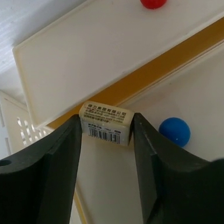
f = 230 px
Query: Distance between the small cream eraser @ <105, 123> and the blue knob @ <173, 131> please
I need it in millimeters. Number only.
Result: 42
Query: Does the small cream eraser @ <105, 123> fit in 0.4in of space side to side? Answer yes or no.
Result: No.
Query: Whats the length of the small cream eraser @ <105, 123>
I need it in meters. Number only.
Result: 0.031
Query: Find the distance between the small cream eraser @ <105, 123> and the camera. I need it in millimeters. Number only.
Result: 132
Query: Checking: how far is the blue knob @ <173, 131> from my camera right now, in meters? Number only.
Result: 0.139
